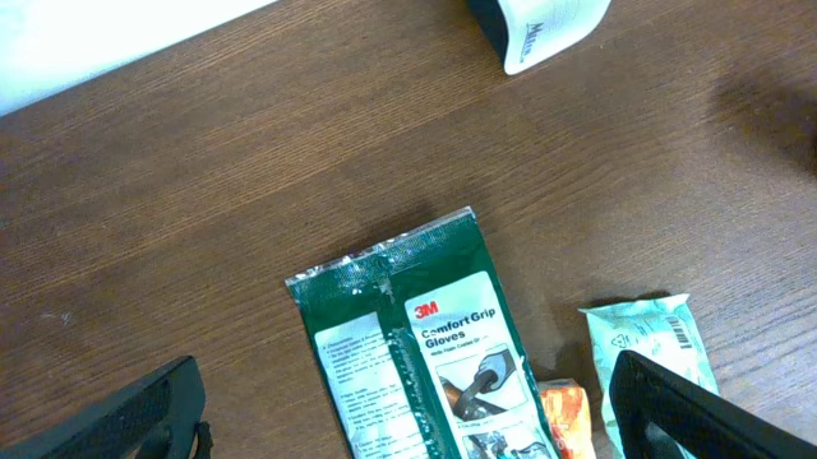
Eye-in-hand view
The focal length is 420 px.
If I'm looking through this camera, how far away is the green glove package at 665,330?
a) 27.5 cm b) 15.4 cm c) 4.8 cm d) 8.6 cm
a)
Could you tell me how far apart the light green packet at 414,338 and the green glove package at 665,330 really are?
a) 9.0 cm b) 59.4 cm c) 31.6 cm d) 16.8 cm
d)
